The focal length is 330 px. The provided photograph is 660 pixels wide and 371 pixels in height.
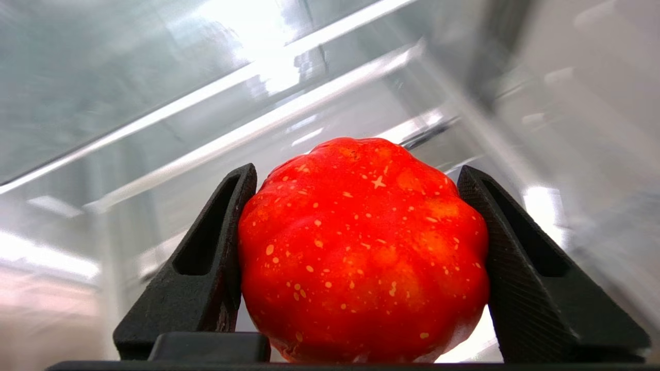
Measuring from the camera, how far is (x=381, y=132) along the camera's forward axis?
45.4cm

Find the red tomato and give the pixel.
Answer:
(364, 250)

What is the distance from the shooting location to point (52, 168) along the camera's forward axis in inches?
11.35
